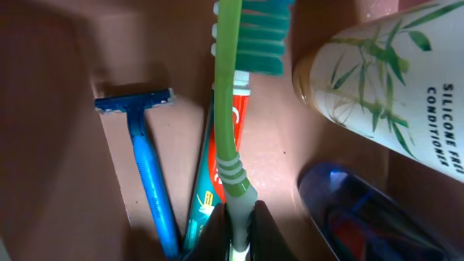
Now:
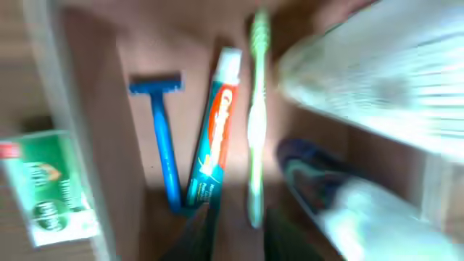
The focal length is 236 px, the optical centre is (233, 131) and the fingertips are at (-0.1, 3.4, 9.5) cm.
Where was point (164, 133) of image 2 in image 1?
[149, 164]
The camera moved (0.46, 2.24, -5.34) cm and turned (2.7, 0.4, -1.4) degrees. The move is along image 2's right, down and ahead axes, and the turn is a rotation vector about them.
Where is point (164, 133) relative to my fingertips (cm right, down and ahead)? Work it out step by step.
Same point in image 1: (149, 164)
Lens distortion: small
Corrected for the turn = (149, 164) rotated by (-2.7, -0.4, 1.4) degrees = (146, 173)
Parallax in y = 173 − 133 = 40 px
Pixels from centre = 173 − 131 = 42 px
Depth = (focal length × move down − pixels from centre × move ahead) ÷ parallax = (236 × 2.24 − 42 × (-5.34)) ÷ 40 = (528.64 − (-224.28)) ÷ 40 = 752.92 ÷ 40 = 18.8 cm
Right of the camera = (x − centre x) × depth ÷ focal length = (164 − 233) × 18.8 ÷ 236 = -5.5 cm
Down from the camera = (y − centre y) × depth ÷ focal length = (133 − 131) × 18.8 ÷ 236 = 0.2 cm
From the fingertips = (right, down, depth) − fingertips = (-5.5, 0.2, 18.8) − (-0.1, 3.4, 9.5) = (-5.4, -3.2, 9.3) cm
Would the fingertips close on that exact spot? no
